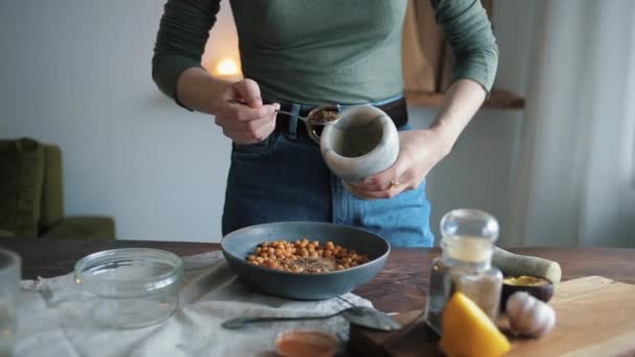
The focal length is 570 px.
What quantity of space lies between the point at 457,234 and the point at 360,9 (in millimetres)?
572

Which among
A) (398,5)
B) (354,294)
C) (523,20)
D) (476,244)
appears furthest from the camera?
(523,20)

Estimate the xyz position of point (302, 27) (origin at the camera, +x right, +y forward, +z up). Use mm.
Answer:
(-28, 1066, 283)

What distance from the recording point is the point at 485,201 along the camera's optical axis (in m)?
2.53

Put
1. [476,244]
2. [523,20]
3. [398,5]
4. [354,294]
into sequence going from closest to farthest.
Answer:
[476,244] → [354,294] → [398,5] → [523,20]

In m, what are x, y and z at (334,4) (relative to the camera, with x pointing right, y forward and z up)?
(0.03, 1.06, 0.33)

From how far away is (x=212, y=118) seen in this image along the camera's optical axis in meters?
2.62

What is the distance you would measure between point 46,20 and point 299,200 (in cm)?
196

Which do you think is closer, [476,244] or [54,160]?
[476,244]

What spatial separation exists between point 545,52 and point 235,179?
1394 mm

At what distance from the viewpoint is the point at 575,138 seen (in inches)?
77.6

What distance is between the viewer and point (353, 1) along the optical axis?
1.07 metres

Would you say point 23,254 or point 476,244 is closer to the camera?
point 476,244

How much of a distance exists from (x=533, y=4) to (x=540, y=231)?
0.91 m

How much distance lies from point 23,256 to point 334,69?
65cm

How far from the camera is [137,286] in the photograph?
2.43 feet

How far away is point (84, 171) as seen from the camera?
263 cm

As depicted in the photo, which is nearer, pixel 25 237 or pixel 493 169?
pixel 25 237

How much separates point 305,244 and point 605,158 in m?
1.35

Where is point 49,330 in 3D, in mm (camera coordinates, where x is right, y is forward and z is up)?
(-338, 717, -192)

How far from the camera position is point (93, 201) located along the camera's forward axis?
2656 mm

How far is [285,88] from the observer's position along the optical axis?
3.62 feet

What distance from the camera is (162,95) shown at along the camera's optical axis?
2559mm
